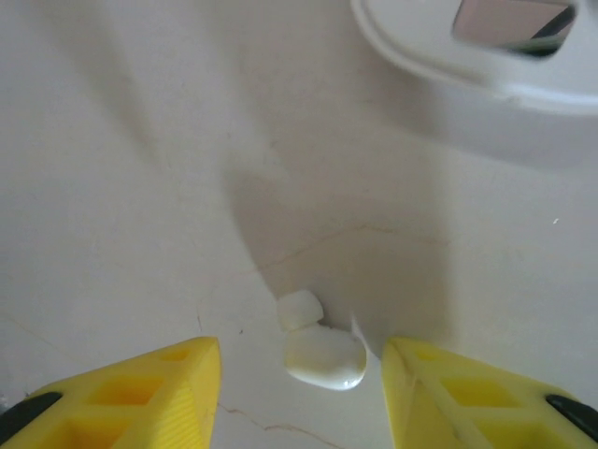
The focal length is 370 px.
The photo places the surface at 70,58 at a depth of 116 millimeters.
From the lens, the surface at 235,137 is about 98 millimeters away.
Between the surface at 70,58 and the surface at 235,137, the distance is 66 millimeters.
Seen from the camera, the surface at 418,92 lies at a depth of 78 millimeters.
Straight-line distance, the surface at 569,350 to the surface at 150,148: 118 millimeters.
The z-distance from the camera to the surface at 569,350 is 77 millimeters.
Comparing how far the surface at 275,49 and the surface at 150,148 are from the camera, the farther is the surface at 150,148.
